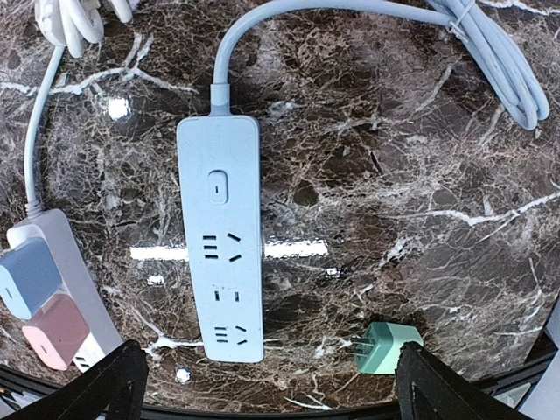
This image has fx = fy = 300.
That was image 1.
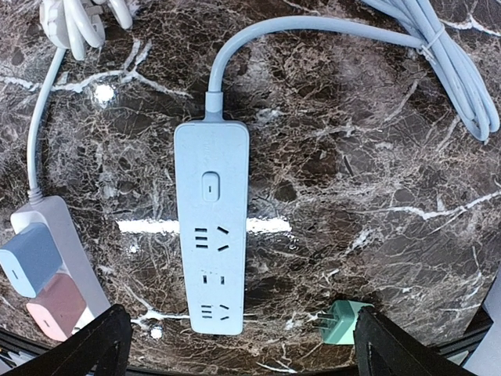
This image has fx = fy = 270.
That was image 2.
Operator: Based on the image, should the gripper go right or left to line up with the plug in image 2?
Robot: Right
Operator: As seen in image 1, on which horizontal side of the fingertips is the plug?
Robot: Right
